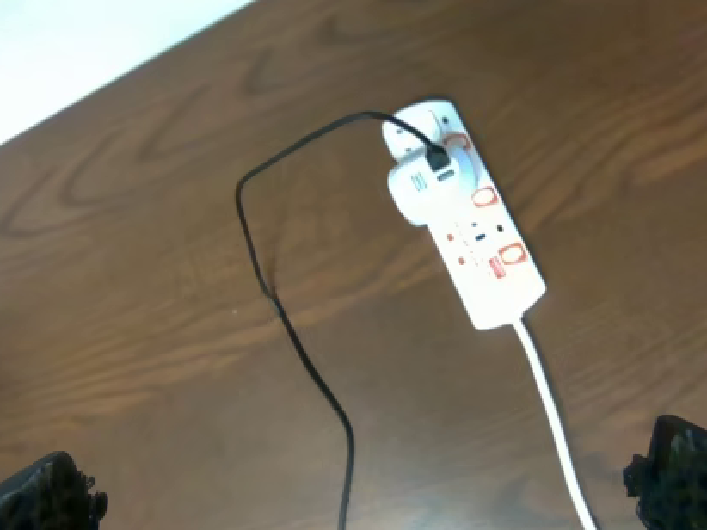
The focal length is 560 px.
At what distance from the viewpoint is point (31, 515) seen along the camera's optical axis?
0.077 meters

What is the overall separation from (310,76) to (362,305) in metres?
0.240

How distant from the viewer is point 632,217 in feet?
1.526

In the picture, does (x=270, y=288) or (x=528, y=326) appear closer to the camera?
(x=528, y=326)

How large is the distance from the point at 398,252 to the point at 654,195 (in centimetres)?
21.8

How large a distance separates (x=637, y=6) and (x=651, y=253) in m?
0.224

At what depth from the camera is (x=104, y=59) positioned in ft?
1.957

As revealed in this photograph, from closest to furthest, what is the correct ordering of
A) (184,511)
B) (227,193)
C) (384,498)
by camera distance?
(384,498), (184,511), (227,193)

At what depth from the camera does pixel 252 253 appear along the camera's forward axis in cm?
54.7

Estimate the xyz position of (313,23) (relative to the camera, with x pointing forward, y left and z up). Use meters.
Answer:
(0.578, 0.041, 0.249)

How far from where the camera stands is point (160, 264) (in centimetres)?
56.9

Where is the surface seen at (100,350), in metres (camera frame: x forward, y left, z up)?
(0.568, 0.261, -0.088)

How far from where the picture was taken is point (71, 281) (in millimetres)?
594

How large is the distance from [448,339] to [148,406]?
0.299 metres

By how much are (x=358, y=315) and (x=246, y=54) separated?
0.305 m

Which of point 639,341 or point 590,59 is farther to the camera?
point 590,59

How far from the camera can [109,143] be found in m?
0.616

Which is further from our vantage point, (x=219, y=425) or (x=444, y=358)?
(x=219, y=425)

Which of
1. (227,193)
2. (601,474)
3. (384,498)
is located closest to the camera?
(601,474)

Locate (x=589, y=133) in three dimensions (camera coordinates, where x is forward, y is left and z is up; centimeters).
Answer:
(48.7, -20.4, 11.4)

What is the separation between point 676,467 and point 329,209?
46.4cm

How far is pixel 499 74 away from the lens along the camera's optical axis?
0.517 m

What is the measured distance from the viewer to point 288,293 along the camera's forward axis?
1.732 ft
